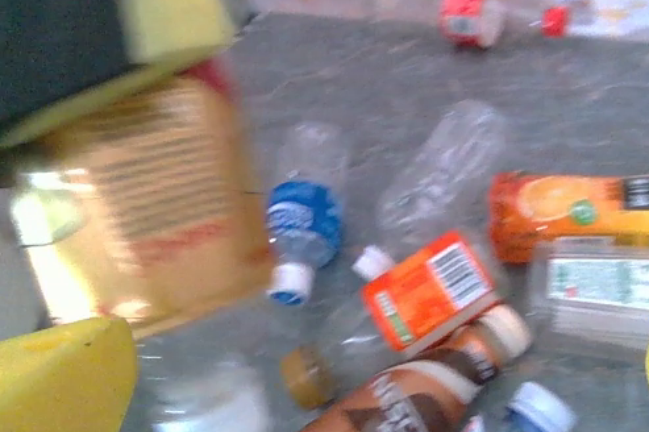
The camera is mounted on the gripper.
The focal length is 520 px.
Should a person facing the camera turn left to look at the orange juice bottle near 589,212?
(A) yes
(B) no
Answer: (A)
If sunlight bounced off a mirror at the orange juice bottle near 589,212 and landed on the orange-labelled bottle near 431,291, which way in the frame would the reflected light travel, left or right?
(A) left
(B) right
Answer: (A)
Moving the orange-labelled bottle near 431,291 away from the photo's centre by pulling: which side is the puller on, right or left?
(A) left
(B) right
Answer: (B)
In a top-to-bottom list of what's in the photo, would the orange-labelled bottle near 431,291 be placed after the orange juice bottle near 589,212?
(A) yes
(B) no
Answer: (A)
